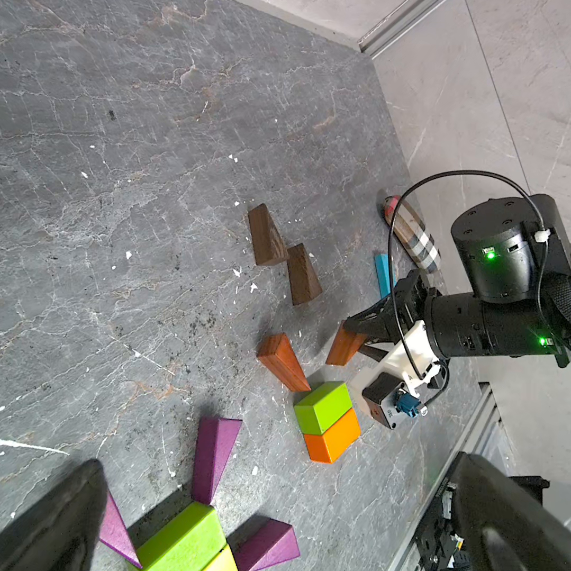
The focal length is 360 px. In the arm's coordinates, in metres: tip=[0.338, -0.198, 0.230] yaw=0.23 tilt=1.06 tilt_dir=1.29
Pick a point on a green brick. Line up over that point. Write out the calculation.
Green brick: pixel (186, 544)
Where the gripper would land: (78, 455)
Error right in the image ≈ 0.073 m
Error up in the image ≈ -0.055 m
Image right, in the arm's axes = (cos(yaw), sin(yaw)) = (cos(0.23), sin(0.23)) = (0.974, 0.228)
Image up, in the arm's axes = (-sin(yaw), cos(yaw)) = (-0.228, 0.974)
Move = error right × image right + error up × image up = 0.073 × (0.974, 0.228) + (-0.055) × (-0.228, 0.974) = (0.084, -0.037) m
Target = tip + move = (0.338, -0.198) + (0.084, -0.037) = (0.422, -0.235) m
Distance to move = √(0.084² + (-0.037)²) = 0.092 m
Lined up before the move (within 0.02 m)? 0.092 ≥ 0.02, so no
